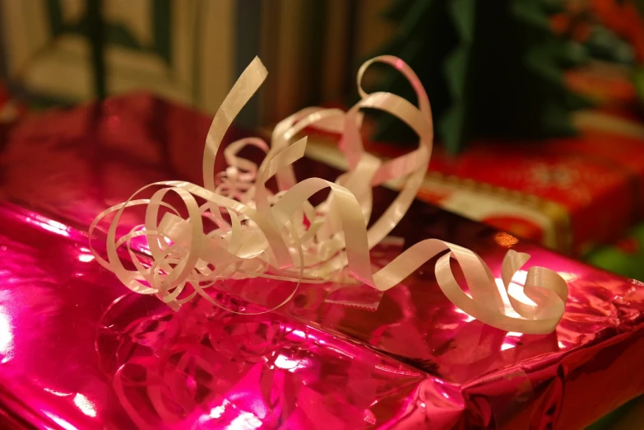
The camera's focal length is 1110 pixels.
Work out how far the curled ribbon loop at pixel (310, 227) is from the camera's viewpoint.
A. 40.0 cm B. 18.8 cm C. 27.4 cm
A
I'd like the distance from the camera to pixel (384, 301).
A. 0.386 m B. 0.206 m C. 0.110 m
A
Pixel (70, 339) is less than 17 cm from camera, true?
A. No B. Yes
A
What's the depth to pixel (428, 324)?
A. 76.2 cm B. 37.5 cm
B
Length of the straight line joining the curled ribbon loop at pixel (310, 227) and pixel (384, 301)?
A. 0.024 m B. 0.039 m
B
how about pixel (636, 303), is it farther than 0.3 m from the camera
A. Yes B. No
A
